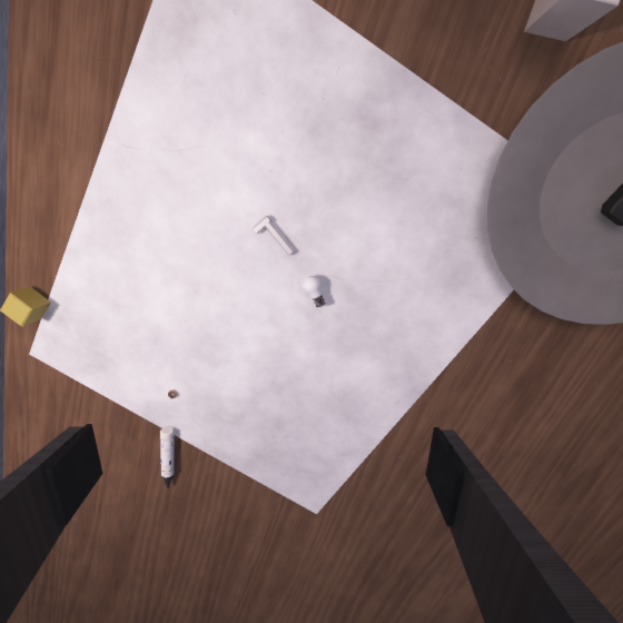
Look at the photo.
depth of the marker at pixel 167,454 = 46.0 cm
real distance the hex key at pixel 274,233 to the marker at pixel 167,454 = 32.3 cm
real distance the spot at pixel 200,204 to the block at pixel 25,306 = 23.2 cm
nearest to cam (the hex key at pixel 274,233|the spot at pixel 559,493) = the hex key at pixel 274,233
the spot at pixel 180,193 distance from lens = 36.4 cm
foreground pick, the block at pixel 25,306 vs the spot at pixel 506,77 = the spot at pixel 506,77
camera range to the bulb at pixel 314,290 = 36.5 cm
